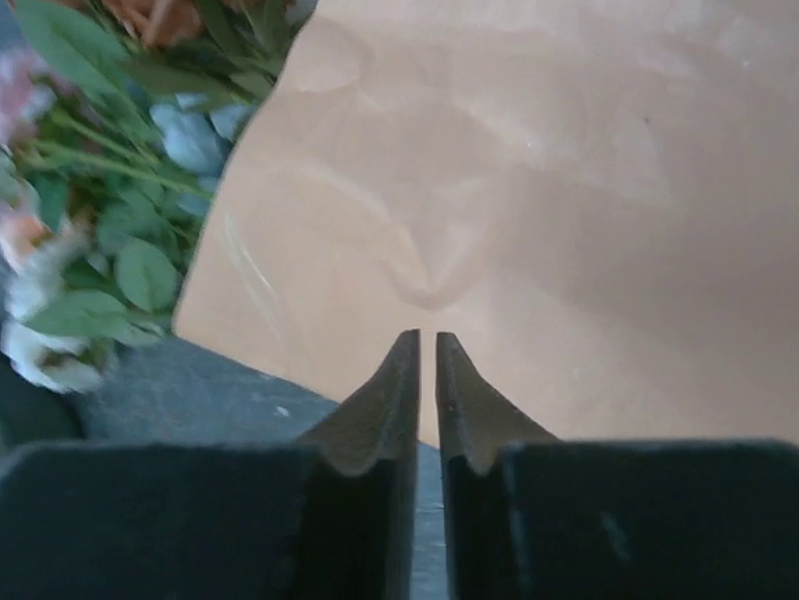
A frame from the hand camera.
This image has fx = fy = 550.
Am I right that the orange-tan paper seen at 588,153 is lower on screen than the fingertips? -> No.
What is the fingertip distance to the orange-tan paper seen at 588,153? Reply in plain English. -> The gap between the jaw tips and the orange-tan paper seen at 588,153 is about 8.8 centimeters.
